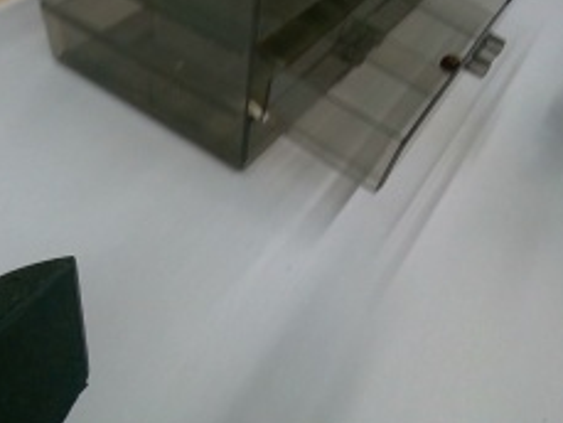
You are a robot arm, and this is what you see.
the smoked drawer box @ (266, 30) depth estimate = 22 centimetres
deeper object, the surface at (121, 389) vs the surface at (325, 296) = the surface at (325, 296)
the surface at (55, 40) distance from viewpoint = 30 centimetres
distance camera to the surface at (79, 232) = 24 centimetres
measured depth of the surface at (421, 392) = 22 centimetres
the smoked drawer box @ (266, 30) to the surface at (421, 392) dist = 16 centimetres
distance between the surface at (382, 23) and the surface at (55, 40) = 19 centimetres
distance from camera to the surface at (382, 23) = 34 centimetres
